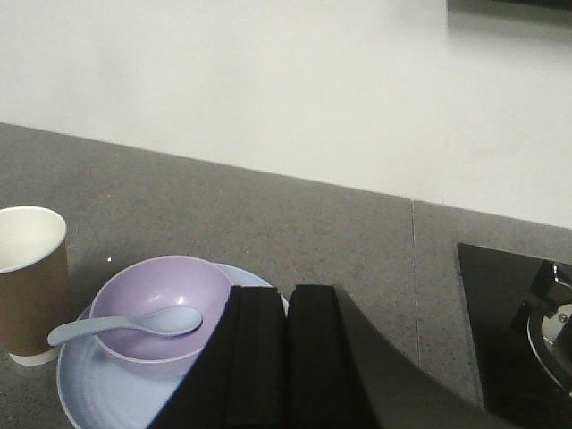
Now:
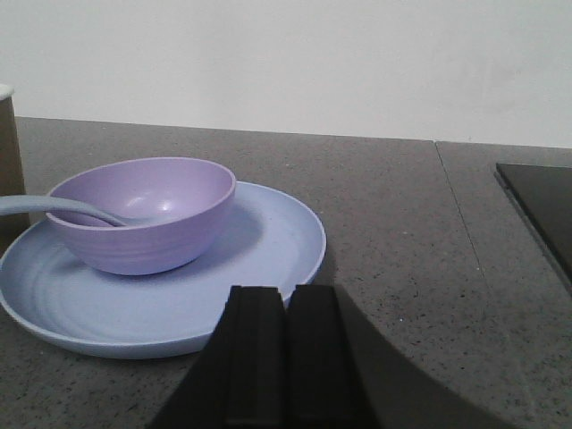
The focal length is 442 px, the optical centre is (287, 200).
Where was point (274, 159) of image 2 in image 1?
[270, 216]
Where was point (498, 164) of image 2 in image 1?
[459, 244]
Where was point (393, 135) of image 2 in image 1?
[377, 189]
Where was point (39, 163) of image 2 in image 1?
[64, 204]
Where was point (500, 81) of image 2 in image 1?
[475, 160]
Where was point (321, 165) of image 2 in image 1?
[309, 228]
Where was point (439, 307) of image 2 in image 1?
hidden
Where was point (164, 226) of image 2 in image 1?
[184, 360]
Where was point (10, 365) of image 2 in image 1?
out of view
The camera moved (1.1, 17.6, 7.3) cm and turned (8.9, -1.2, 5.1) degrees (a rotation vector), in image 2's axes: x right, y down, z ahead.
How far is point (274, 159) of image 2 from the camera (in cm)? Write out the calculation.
Match in image 1: (270, 216)
Lens distortion: small
With the camera's turn undone = (270, 216) rotated by (-8.9, 1.2, -5.1) degrees = (284, 287)
Disparity in y = 287 - 159 = 128 px
Pixels from centre = 287 - 200 = 87 px
Depth = (focal length × move down - pixels from centre × move ahead) / disparity = (442 × 17.6 - 87 × 7.3) / 128 = (7779.2 - 635.1) / 128 = 7144.1 / 128 = 55.8 cm
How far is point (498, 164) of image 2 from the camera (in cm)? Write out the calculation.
Match in image 1: (459, 244)
Lens distortion: small
With the camera's turn undone = (459, 244) rotated by (-8.9, 1.2, -5.1) degrees = (481, 299)
Disparity in y = 299 - 164 = 135 px
Pixels from centre = 299 - 200 = 99 px
Depth = (focal length × move down - pixels from centre × move ahead) / disparity = (442 × 17.6 - 99 × 7.3) / 135 = (7779.2 - 722.7) / 135 = 7056.5 / 135 = 52.3 cm
